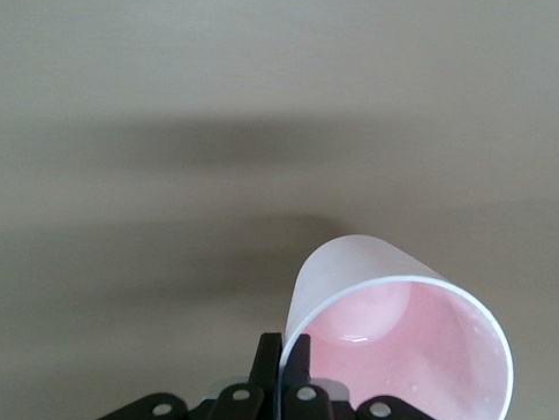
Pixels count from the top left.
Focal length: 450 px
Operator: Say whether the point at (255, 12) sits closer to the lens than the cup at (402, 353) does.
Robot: No.
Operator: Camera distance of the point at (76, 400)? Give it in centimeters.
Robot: About 29.7 cm.
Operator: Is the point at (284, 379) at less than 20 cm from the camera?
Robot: Yes.
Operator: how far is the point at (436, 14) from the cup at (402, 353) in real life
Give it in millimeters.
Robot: About 185 mm.
